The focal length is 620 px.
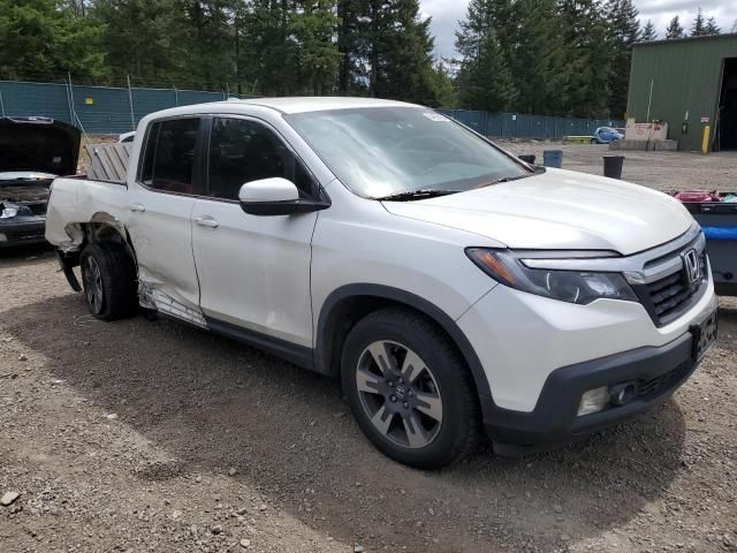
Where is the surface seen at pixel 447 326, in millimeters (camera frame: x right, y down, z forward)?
(333, 211, 2621)

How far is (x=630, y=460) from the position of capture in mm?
3045

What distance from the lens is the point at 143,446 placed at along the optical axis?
339cm

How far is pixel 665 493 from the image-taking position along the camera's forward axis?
2793mm

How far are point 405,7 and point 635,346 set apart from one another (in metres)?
56.3

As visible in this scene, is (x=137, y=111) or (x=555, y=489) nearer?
(x=555, y=489)

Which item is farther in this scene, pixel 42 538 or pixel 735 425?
pixel 735 425

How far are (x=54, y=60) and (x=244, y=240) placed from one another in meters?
38.1

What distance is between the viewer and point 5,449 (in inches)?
134

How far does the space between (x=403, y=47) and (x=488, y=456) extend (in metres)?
55.3

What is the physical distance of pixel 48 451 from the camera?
3379 millimetres

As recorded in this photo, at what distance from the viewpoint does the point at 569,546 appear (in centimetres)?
249

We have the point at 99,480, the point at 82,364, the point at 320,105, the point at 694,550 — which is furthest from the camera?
the point at 82,364

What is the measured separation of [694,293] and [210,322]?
281 cm

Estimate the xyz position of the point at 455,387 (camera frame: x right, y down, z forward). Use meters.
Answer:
(0.37, 0.48, 2.66)

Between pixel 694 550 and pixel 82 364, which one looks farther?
pixel 82 364

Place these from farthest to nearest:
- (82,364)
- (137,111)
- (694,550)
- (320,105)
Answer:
1. (137,111)
2. (82,364)
3. (320,105)
4. (694,550)

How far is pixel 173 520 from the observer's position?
276 centimetres

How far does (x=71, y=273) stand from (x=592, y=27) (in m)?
81.0

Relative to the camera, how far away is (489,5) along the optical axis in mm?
62719

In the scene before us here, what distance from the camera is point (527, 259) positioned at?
248 cm

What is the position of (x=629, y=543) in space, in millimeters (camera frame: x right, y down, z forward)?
(1046, 1069, 2492)

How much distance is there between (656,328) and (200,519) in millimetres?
2132
